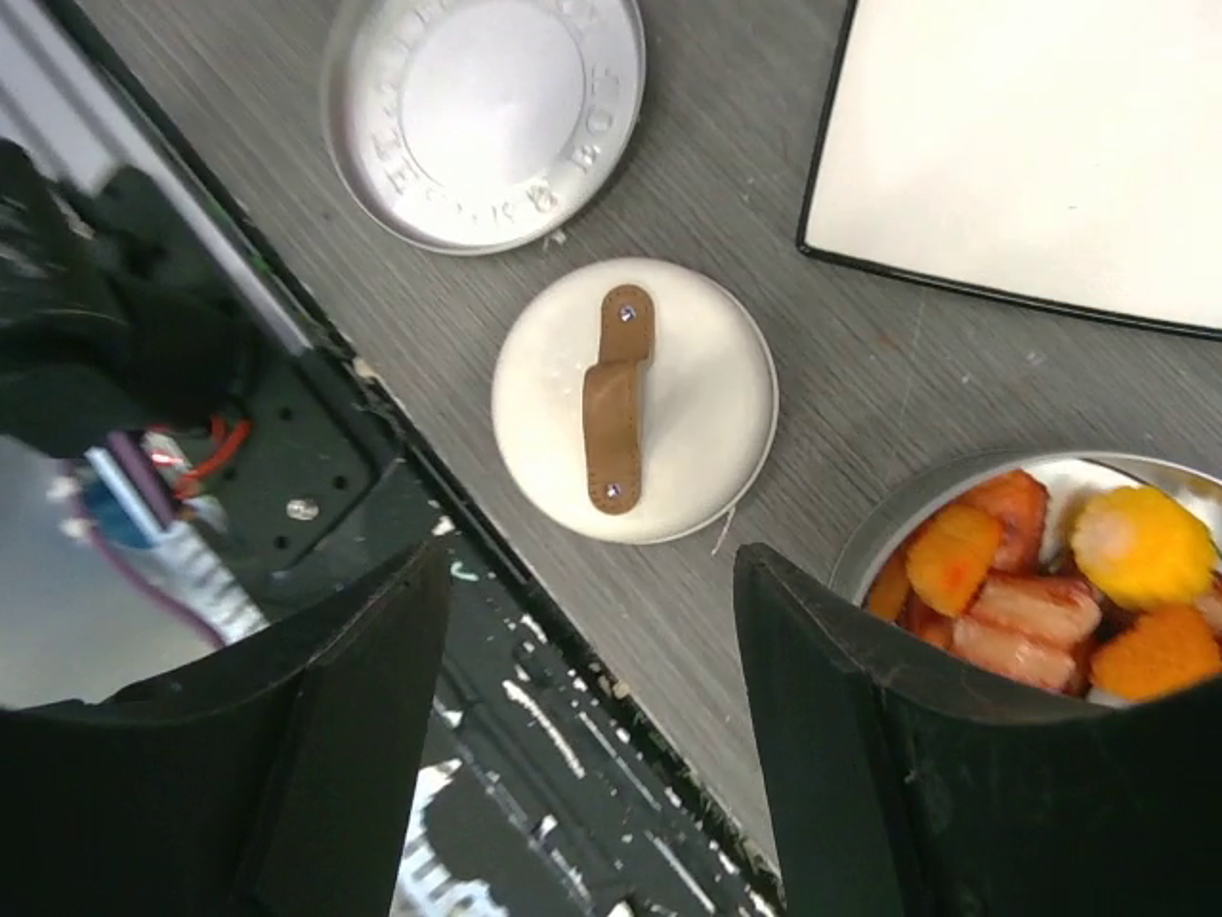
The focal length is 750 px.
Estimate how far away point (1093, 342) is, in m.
0.26
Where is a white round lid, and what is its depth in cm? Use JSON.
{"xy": [688, 400], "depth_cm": 26.8}
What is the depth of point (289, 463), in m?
0.33
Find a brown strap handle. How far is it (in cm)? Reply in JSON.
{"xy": [615, 396], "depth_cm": 25.5}
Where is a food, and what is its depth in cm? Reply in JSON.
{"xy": [1032, 593], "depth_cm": 22.6}
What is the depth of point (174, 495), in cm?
35.3
